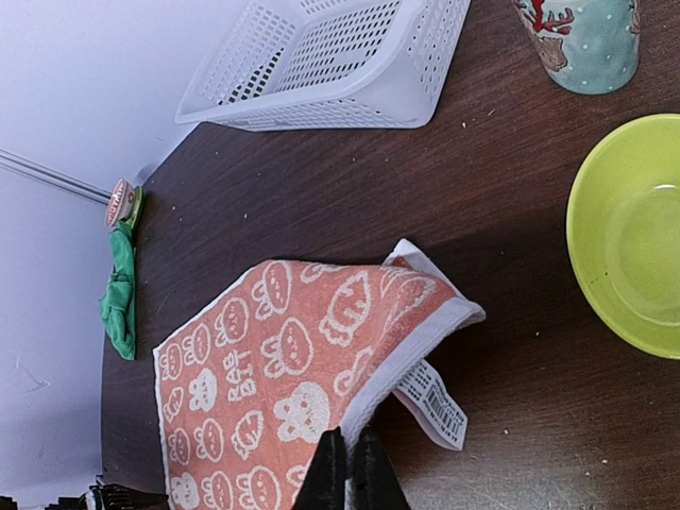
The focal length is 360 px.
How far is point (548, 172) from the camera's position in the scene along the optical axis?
0.202 meters

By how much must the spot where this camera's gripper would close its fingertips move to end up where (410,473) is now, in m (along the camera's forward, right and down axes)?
(0.112, 0.041, 0.090)

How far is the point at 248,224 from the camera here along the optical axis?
15.75 inches

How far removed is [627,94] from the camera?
173 mm

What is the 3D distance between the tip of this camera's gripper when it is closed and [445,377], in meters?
0.136

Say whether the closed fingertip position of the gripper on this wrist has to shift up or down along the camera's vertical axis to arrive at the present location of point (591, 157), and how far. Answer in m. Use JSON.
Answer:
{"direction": "up", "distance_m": 0.100}

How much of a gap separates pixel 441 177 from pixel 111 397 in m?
0.740

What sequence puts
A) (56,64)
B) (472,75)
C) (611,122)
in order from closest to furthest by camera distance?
(611,122) → (472,75) → (56,64)

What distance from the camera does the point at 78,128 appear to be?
614 millimetres

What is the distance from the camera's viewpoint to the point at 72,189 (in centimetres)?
76.8

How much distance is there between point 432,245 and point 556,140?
0.113m

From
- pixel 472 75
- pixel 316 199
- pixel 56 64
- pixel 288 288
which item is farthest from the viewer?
pixel 56 64

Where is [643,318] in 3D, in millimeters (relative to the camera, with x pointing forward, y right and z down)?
(135, 149, 33)

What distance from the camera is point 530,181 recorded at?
21.0cm

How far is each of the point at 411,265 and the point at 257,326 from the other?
0.564 feet

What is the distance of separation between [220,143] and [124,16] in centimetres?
28.5

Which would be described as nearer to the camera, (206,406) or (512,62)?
(512,62)

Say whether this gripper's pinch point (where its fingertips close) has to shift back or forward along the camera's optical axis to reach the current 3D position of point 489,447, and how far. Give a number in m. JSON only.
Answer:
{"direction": "forward", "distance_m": 0.087}

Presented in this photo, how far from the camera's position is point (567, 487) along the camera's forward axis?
0.142 metres

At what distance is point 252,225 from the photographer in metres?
0.393

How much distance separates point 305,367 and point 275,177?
0.696 feet

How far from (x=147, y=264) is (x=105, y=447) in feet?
1.391

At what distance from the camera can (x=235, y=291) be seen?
0.376 meters

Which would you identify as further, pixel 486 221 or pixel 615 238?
pixel 486 221

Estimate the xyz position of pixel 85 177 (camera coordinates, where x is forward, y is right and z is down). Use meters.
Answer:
(0.769, -0.688, -0.198)

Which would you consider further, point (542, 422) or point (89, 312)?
point (89, 312)

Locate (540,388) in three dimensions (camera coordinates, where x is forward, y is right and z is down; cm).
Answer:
(17.3, 11.0, 7.6)
